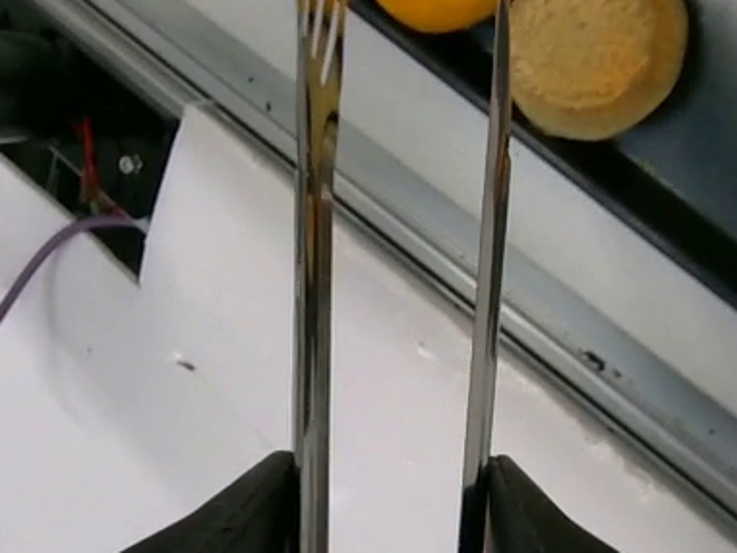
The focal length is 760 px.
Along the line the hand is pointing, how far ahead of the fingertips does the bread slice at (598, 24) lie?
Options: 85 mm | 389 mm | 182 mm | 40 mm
182 mm

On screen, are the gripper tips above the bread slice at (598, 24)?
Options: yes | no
no

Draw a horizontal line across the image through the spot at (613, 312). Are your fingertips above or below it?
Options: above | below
below

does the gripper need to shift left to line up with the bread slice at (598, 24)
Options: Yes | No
No

